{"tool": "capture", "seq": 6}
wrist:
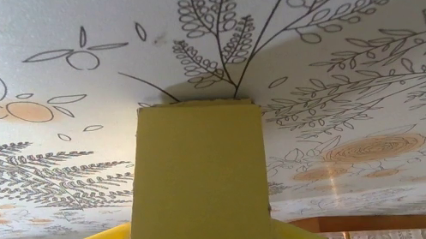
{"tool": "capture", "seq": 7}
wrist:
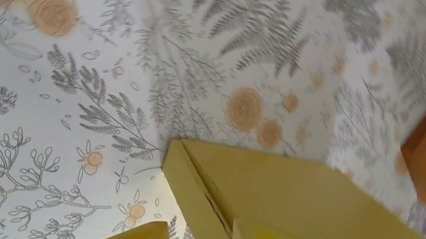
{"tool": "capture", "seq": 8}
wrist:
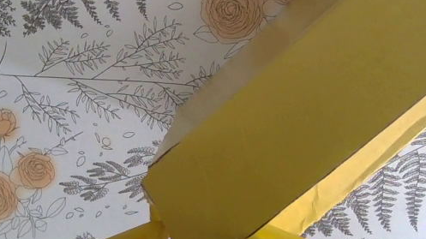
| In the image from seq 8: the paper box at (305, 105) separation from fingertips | 5 centimetres |
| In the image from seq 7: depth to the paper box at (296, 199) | 25 centimetres |
